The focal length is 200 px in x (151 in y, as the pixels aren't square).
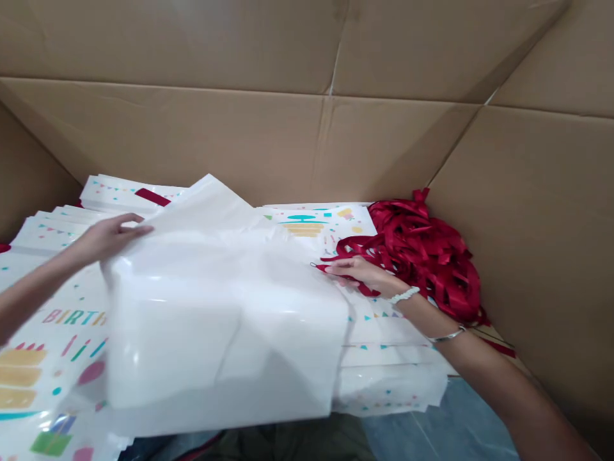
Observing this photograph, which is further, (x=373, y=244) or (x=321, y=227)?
(x=321, y=227)

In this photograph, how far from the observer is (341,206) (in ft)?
2.341

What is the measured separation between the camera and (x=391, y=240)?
1.808 feet

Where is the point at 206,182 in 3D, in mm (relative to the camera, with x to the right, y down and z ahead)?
(-190, -121, 372)

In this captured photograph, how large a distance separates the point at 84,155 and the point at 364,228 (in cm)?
82.0

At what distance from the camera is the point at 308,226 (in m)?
0.641

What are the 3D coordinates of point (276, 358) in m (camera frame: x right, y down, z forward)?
(-0.046, 0.250, 0.291)

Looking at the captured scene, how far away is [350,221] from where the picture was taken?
660 mm

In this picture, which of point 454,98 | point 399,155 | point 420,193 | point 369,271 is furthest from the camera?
point 420,193

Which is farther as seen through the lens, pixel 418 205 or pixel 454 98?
pixel 418 205

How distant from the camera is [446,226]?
53.6 centimetres

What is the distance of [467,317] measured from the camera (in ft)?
1.331

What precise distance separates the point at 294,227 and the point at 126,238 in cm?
41.1

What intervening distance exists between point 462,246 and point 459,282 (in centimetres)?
11.5

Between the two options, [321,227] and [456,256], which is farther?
[321,227]

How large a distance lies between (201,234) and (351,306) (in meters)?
0.361

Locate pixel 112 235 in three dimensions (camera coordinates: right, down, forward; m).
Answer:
(-0.289, 0.010, 0.284)

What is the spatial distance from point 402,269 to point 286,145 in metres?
0.516

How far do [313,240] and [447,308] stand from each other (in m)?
0.361

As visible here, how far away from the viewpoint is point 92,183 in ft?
1.766

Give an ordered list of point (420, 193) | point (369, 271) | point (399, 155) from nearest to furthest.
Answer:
point (369, 271) → point (399, 155) → point (420, 193)

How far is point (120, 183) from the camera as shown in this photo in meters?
0.560

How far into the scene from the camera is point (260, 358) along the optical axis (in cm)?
28.0
